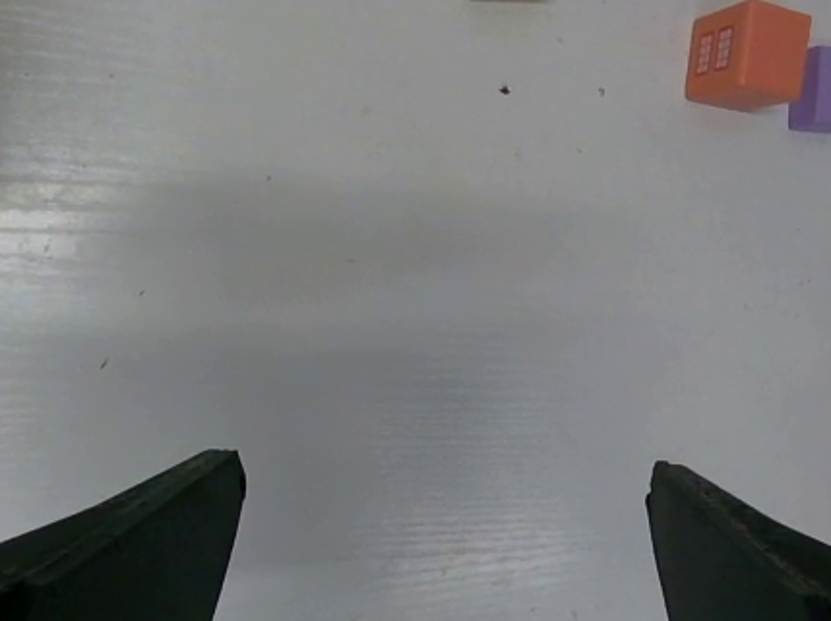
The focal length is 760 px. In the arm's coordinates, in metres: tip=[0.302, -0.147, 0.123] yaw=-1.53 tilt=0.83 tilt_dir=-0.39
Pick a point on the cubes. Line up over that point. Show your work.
Cubes: pixel (746, 57)
Going straight down, the gripper lands at: (313, 394)
Gap right in the picture: about 0.144 m
Gap up in the picture: about 0.114 m
Picture right, in the arm's axes = (cos(yaw), sin(yaw)) = (cos(-1.53), sin(-1.53)) = (0.041, -0.999)
Picture up, in the arm's axes = (-sin(yaw), cos(yaw)) = (0.999, 0.041)
Move = gap right * picture right + gap up * picture up = 0.144 * (0.041, -0.999) + 0.114 * (0.999, 0.041) = (0.120, -0.139) m
New position = tip + move = (0.302, -0.147) + (0.120, -0.139) = (0.422, -0.286) m
Length of the move = sqrt(0.120^2 + (-0.139)^2) = 0.184 m
Lined up before moving (within 0.02 m)? 0.184 >= 0.02, so no
